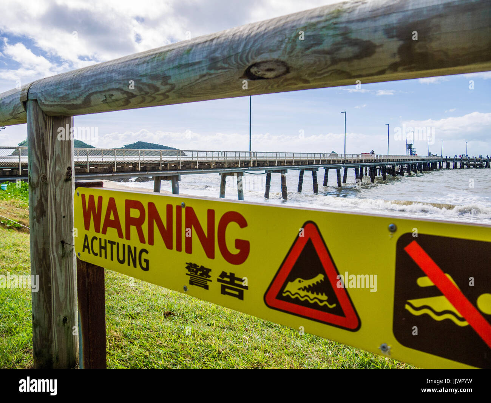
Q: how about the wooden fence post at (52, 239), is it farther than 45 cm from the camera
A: Yes.
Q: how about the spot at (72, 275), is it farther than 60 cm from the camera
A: Yes.
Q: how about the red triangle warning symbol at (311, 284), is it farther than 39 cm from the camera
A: Yes.
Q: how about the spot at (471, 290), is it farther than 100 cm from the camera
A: No.
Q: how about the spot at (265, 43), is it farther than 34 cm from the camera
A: Yes.
